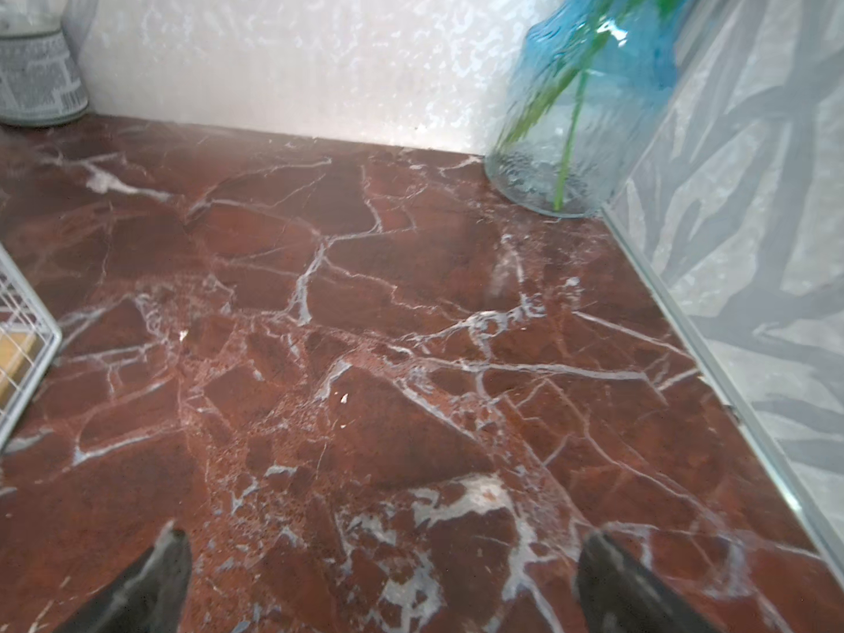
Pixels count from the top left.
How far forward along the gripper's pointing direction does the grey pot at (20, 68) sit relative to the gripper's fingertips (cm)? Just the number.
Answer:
30
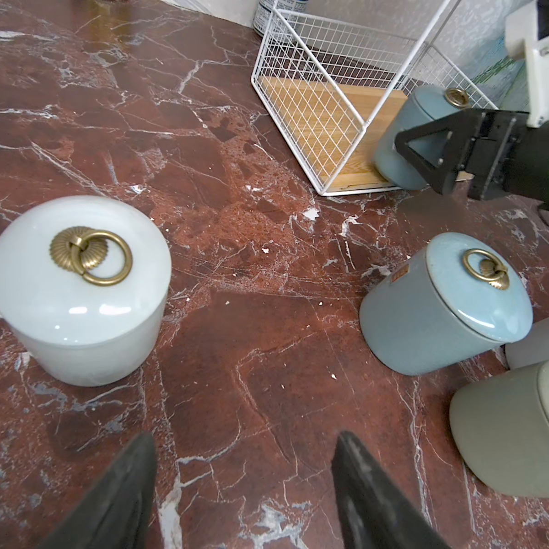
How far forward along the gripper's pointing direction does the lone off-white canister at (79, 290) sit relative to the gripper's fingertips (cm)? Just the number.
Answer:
4
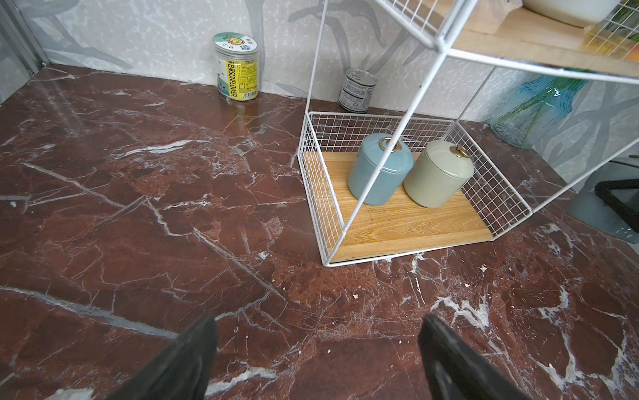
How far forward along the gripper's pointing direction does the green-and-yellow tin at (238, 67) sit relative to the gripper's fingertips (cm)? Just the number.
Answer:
40
